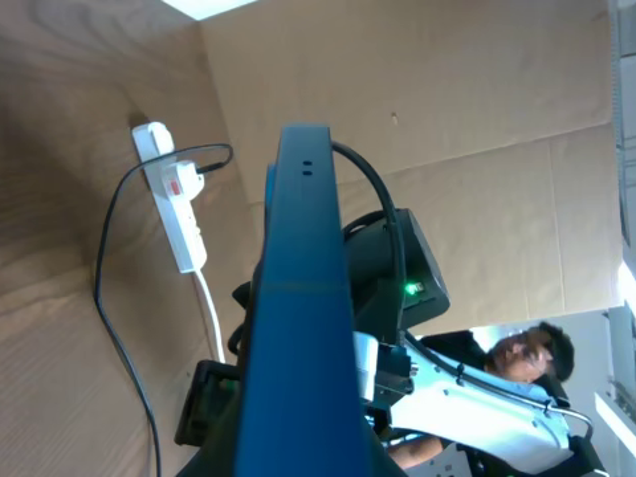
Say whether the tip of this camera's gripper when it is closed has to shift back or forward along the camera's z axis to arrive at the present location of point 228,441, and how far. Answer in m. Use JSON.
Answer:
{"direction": "back", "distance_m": 0.028}

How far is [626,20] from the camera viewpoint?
3002mm

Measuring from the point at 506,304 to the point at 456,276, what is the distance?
0.13m

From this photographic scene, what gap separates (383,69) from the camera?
87.6 cm

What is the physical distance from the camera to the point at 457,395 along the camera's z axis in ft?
1.09

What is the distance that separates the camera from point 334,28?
0.86 metres

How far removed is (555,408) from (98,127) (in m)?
0.53

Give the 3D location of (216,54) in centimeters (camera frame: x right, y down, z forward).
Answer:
(-21.9, -39.4, 91.1)

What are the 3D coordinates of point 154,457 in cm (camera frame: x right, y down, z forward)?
(-17.3, 23.2, 44.3)

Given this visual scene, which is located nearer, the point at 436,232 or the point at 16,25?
the point at 16,25

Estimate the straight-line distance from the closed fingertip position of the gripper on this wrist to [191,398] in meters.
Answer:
0.13

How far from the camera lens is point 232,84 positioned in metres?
0.93

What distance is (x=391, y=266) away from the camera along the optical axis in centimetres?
23.6

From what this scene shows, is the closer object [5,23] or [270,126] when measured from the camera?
[5,23]

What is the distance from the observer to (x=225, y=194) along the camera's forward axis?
0.86 m

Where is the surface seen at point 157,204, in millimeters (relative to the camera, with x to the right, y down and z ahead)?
(-214, -45, 560)

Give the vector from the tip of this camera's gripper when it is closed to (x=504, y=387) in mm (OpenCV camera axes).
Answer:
(161, 91, 271)

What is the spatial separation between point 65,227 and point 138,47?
0.35 meters

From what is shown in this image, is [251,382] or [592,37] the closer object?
[251,382]

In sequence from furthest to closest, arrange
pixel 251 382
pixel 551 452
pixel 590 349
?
pixel 590 349
pixel 551 452
pixel 251 382

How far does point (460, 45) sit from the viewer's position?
845 mm

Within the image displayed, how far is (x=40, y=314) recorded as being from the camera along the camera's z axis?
33.4cm

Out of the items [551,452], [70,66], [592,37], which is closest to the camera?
[551,452]

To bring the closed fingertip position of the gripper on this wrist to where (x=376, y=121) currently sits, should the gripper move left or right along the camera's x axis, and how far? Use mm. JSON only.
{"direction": "right", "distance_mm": 128}

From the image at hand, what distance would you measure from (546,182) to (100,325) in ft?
2.86

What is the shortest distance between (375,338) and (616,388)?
4609 millimetres

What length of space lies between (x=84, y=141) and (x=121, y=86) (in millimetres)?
134
